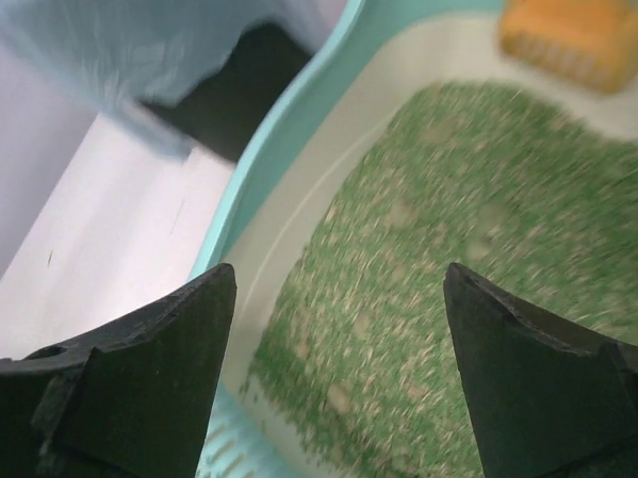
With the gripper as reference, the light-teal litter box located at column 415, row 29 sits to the right.
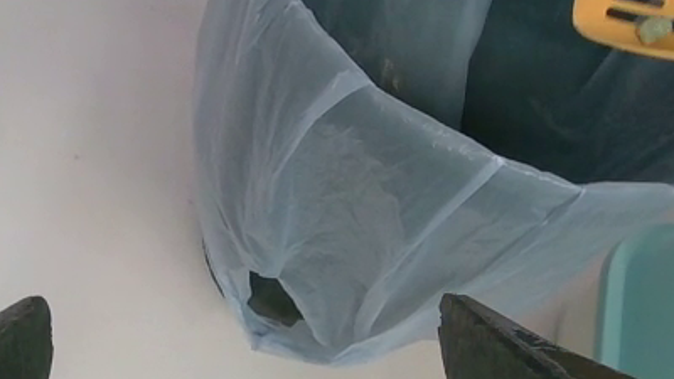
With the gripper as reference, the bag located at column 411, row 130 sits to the right.
